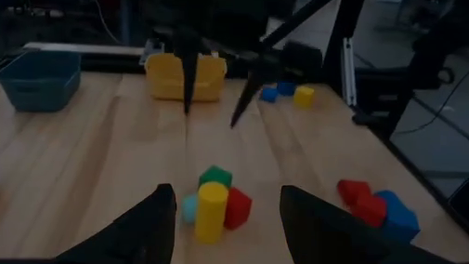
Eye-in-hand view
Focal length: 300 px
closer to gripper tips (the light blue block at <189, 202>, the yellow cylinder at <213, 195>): the yellow cylinder
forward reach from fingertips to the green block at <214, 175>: 21.9 centimetres
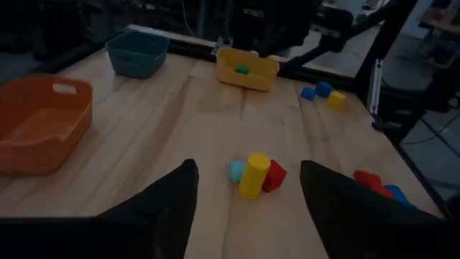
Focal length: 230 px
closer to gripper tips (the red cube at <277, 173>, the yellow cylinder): the yellow cylinder
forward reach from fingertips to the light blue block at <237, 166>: 19.6 centimetres
